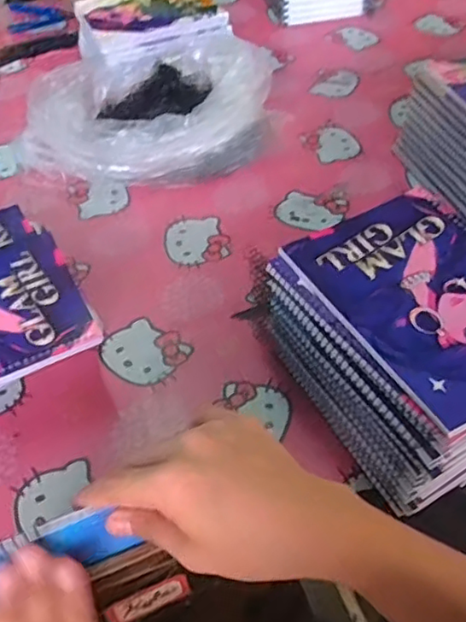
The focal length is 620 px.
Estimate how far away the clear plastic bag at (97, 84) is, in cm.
82.0
